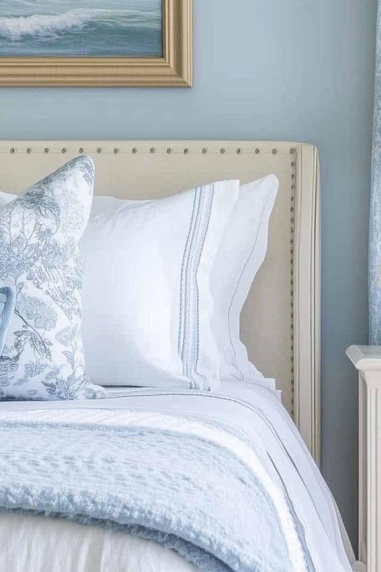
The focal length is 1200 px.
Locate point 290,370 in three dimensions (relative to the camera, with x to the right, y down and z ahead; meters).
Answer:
(0.23, 0.19, 2.69)

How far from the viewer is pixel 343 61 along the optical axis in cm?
281

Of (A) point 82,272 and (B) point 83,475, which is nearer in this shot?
(B) point 83,475

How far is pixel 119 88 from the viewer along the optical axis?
2.86 meters

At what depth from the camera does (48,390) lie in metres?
2.10

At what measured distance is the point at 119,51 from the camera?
9.35ft

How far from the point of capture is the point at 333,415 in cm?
280

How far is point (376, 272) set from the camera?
8.73 feet

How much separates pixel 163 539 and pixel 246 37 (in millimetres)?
1802

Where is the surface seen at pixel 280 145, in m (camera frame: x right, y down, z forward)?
(0.21, -0.32, 2.74)

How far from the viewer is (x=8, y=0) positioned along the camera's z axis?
287cm

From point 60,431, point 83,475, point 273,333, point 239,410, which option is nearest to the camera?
point 83,475

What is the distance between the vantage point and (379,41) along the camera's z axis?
2.69 meters

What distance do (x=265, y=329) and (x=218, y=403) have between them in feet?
2.08

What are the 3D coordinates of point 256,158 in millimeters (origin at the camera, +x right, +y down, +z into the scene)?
(152, -289, 2742)

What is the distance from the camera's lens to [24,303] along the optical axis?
2.13 m

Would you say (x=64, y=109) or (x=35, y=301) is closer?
(x=35, y=301)

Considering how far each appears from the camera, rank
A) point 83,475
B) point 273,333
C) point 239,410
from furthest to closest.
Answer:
point 273,333 > point 239,410 > point 83,475

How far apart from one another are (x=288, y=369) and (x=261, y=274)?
223 millimetres

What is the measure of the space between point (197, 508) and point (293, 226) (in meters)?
1.49

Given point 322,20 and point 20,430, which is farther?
point 322,20

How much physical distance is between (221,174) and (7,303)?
0.87 m

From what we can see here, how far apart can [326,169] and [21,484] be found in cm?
167
